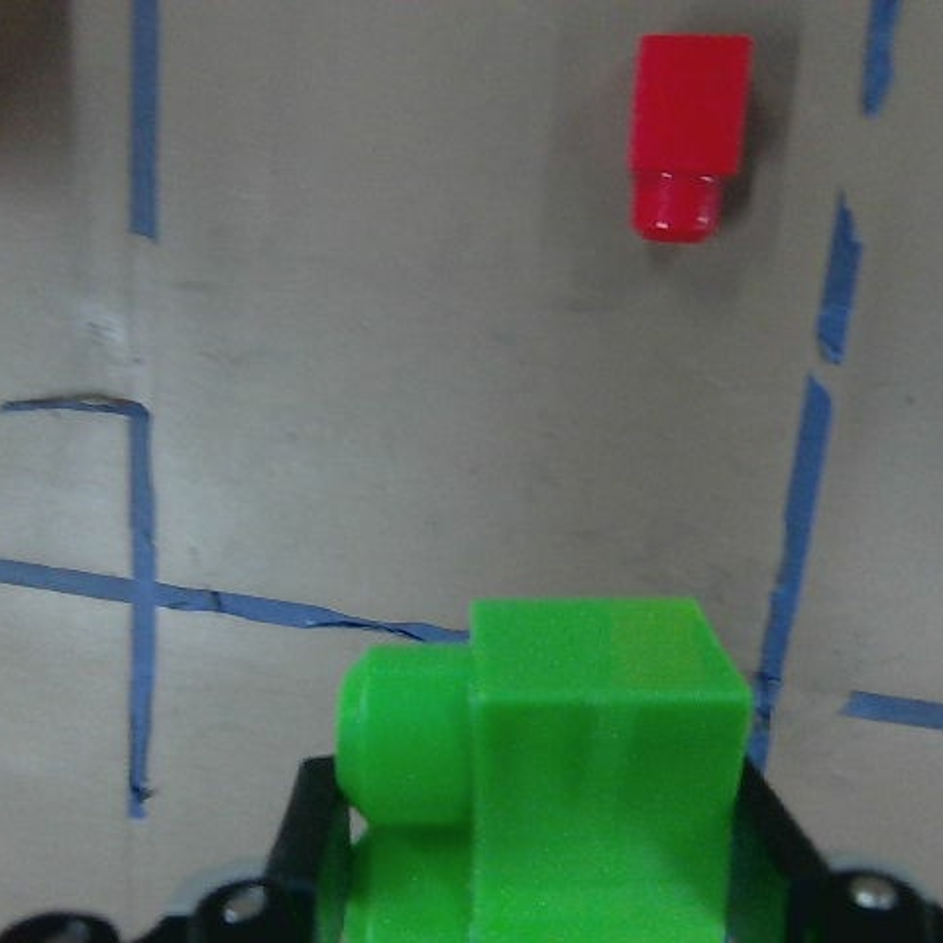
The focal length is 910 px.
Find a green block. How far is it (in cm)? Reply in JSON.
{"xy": [539, 775], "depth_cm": 12.6}
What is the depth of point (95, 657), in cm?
37.0
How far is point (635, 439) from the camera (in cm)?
31.9
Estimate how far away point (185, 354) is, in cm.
33.5
